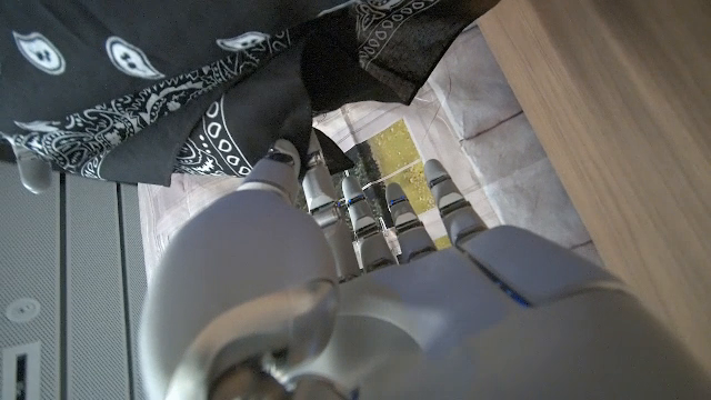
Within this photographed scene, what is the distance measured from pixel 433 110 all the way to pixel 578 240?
25.9cm

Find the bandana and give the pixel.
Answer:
(200, 100)

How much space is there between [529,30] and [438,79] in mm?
155

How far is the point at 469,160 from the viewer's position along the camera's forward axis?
37.7 centimetres

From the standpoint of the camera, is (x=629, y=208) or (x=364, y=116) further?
(x=364, y=116)

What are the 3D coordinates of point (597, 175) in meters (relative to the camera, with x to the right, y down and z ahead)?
(0.257, -0.030, 0.257)

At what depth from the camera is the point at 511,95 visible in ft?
1.229

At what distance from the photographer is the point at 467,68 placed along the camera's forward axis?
0.409 metres

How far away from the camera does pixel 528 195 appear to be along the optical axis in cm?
34.1

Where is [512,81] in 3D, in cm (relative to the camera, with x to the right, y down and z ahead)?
(23.3, -16.4, 35.4)

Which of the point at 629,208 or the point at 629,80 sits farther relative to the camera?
the point at 629,208

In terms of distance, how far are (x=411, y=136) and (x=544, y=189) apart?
20.1 centimetres

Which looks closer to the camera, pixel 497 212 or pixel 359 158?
pixel 497 212

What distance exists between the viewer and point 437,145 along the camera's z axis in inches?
15.71

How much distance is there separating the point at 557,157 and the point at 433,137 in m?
0.162

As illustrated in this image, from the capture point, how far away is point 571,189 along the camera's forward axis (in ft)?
1.018

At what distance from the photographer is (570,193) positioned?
316 mm

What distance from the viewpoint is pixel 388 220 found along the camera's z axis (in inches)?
15.84
